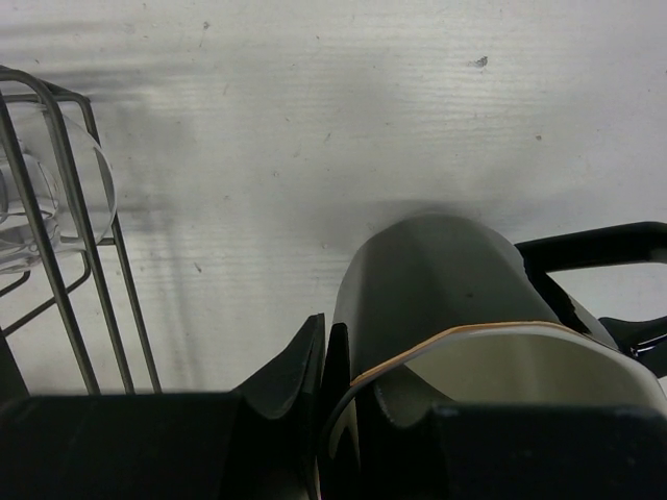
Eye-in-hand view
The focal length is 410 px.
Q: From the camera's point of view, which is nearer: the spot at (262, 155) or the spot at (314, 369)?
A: the spot at (314, 369)
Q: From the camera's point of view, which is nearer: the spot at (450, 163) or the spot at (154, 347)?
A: the spot at (450, 163)
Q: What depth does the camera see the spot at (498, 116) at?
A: 6.9 inches
